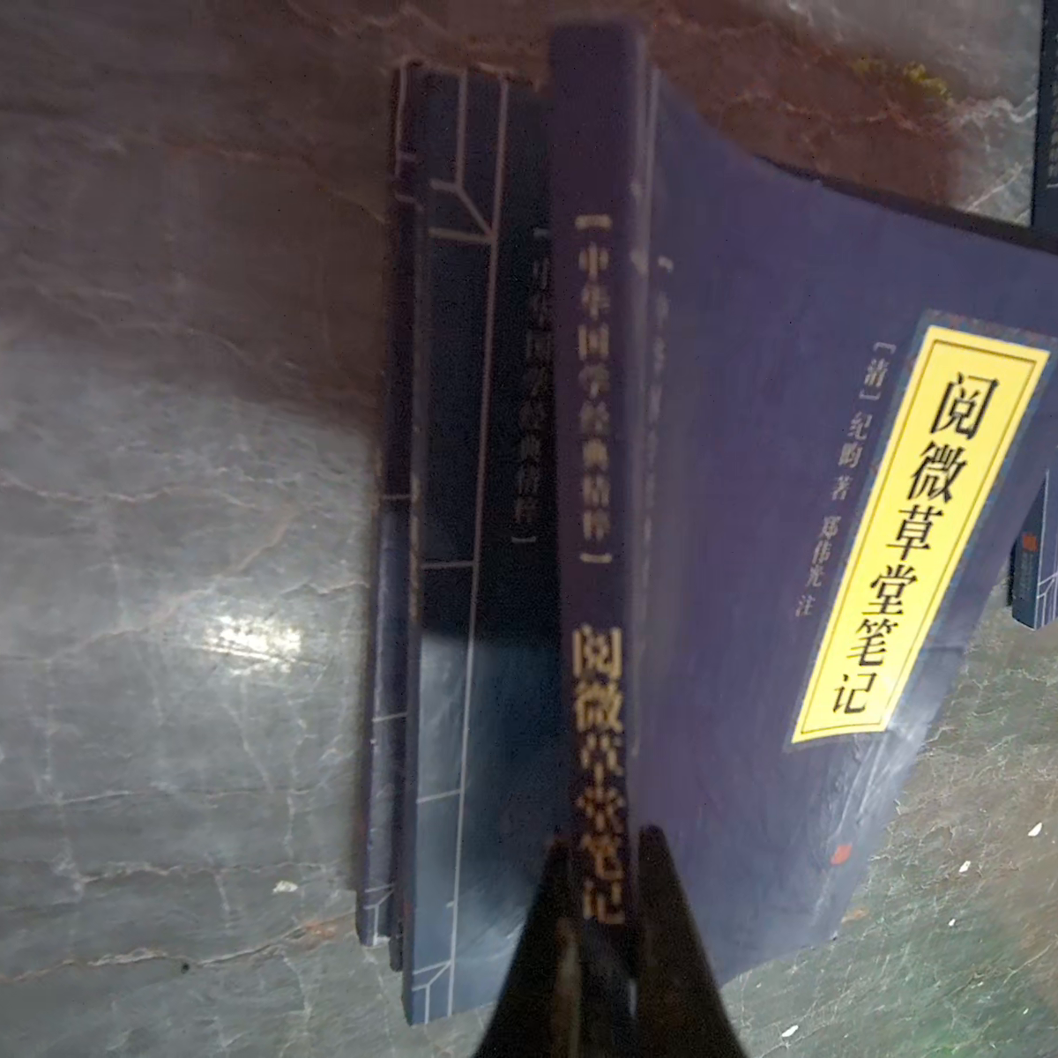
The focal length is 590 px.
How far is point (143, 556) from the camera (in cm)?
11.5
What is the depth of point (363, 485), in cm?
12.5
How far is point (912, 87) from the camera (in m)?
0.135
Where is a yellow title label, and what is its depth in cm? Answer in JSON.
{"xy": [972, 376], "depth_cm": 11.8}
